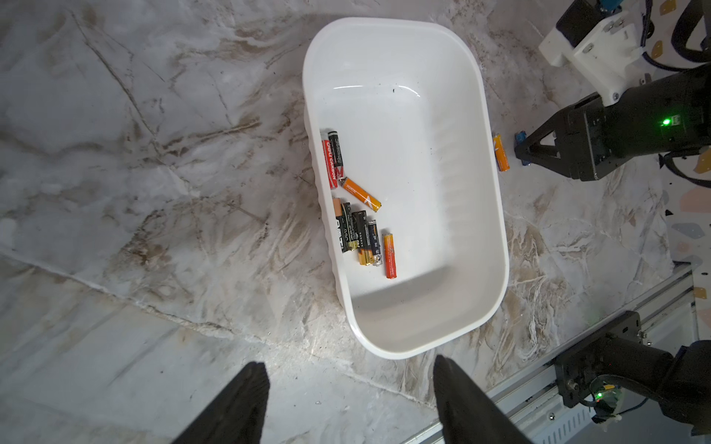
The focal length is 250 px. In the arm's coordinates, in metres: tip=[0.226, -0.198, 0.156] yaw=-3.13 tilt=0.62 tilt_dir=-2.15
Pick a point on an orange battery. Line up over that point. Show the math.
Orange battery: at (351, 187)
Where the gripper would land: (293, 295)
Offset right in the picture ≈ 0.054 m
Offset up in the picture ≈ 0.095 m
Picture right, in the arm's axes = (cos(yaw), sin(yaw)) = (cos(-3.13), sin(-3.13)) = (-1.000, -0.012)
Picture up, in the arm's axes = (-sin(yaw), cos(yaw)) = (0.012, -1.000)
Move = offset right * picture right + offset up * picture up = 0.054 * (-1.000, -0.012) + 0.095 * (0.012, -1.000) = (-0.053, -0.096) m
Target = tip + move = (0.226, -0.198) + (-0.053, -0.096) = (0.173, -0.294) m
Distance to move = sqrt((-0.053)^2 + (-0.096)^2) = 0.110 m
Lined up before the move (within 0.02 m)? 0.110 >= 0.02, so no
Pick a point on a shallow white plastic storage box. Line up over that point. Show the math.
Shallow white plastic storage box: at (393, 87)
Where the gripper would land: (293, 295)
Offset right in the picture ≈ 0.100 m
Offset up in the picture ≈ 0.196 m
Picture right, in the arm's axes = (cos(yaw), sin(yaw)) = (cos(-3.13), sin(-3.13)) = (-1.000, -0.012)
Picture up, in the arm's axes = (-sin(yaw), cos(yaw)) = (0.012, -1.000)
Move = offset right * picture right + offset up * picture up = 0.100 * (-1.000, -0.012) + 0.196 * (0.012, -1.000) = (-0.098, -0.197) m
Target = tip + move = (0.226, -0.198) + (-0.098, -0.197) = (0.128, -0.395) m
Distance to move = sqrt((-0.098)^2 + (-0.197)^2) = 0.220 m
Lined up before the move (within 0.02 m)? 0.220 >= 0.02, so no
